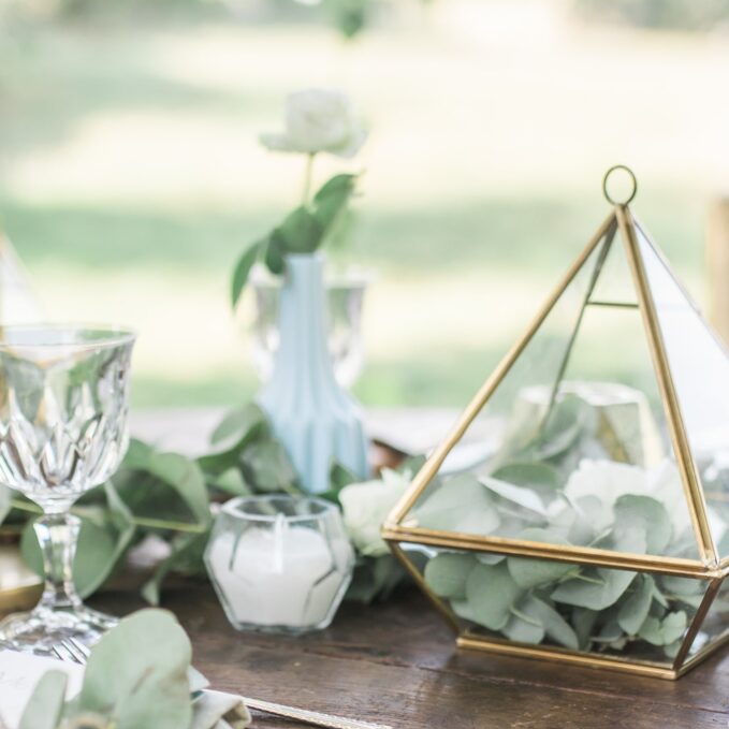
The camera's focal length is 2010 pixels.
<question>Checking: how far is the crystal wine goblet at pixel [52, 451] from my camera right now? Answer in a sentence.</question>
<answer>The camera is separated from the crystal wine goblet at pixel [52, 451] by 953 millimetres.</answer>
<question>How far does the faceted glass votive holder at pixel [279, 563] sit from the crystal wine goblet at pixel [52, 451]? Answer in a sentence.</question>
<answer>The Euclidean distance from the crystal wine goblet at pixel [52, 451] to the faceted glass votive holder at pixel [279, 563] measures 124 millimetres.</answer>
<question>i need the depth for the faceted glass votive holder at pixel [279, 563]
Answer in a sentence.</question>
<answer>The distance between the lens and the faceted glass votive holder at pixel [279, 563] is 984 millimetres.</answer>
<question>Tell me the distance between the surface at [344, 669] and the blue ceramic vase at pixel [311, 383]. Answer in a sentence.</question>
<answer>The straight-line distance between the surface at [344, 669] and the blue ceramic vase at pixel [311, 383] is 220 millimetres.</answer>
